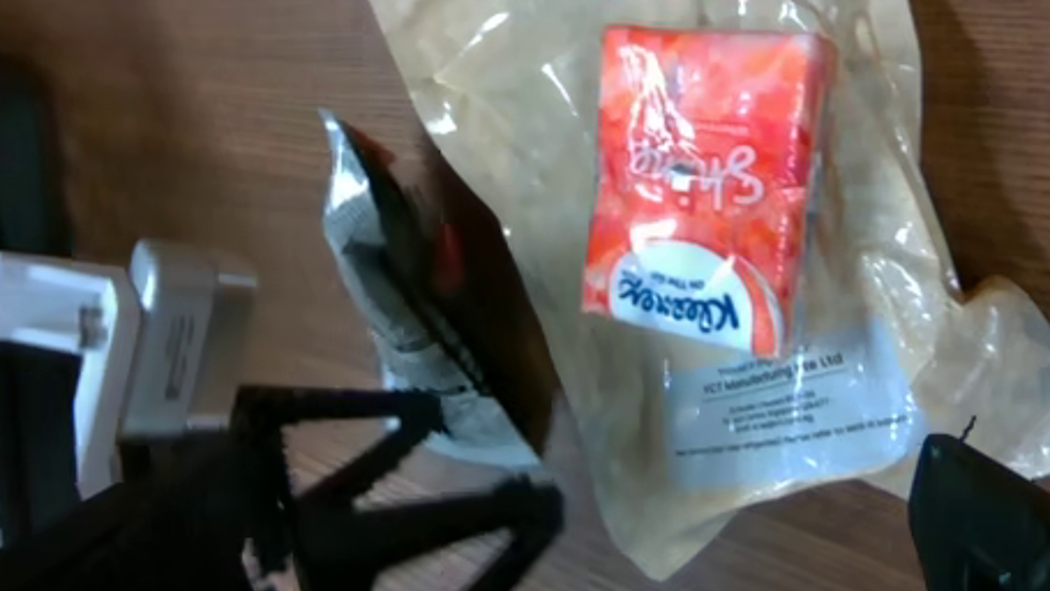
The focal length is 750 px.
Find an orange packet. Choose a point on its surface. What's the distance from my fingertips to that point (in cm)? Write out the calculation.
Where the fingertips would meet: pixel (580, 468), depth ~ 9.5 cm
Orange packet: pixel (709, 93), depth ~ 17.9 cm
Forward = object depth - fingertip depth = 17.9 - 9.5 = 8.4 cm
Right of the fingertips ~ 3.1 cm
Down from the fingertips ~ -5.9 cm
Distance = sqrt(forward**2 + right**2 + down**2) = sqrt(8.4**2 + 3.1**2 + (-5.9)**2) = 10.7 cm
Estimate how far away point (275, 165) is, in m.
0.34
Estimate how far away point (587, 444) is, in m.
0.25
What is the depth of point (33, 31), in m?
0.43
